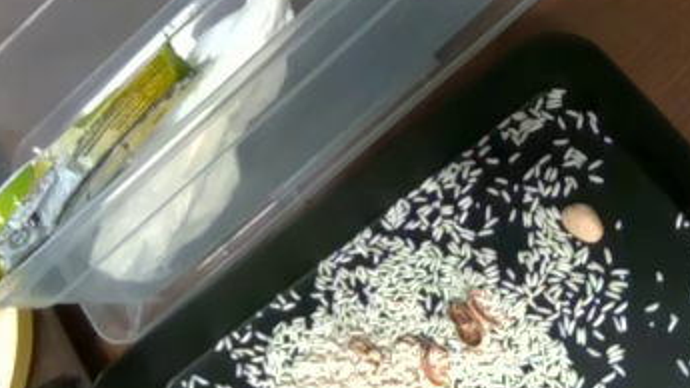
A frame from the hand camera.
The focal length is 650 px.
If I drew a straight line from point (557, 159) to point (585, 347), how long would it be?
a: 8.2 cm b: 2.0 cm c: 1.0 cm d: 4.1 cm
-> a
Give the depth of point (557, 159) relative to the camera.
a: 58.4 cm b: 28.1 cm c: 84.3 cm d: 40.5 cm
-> b
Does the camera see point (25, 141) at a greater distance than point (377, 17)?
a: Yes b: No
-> a
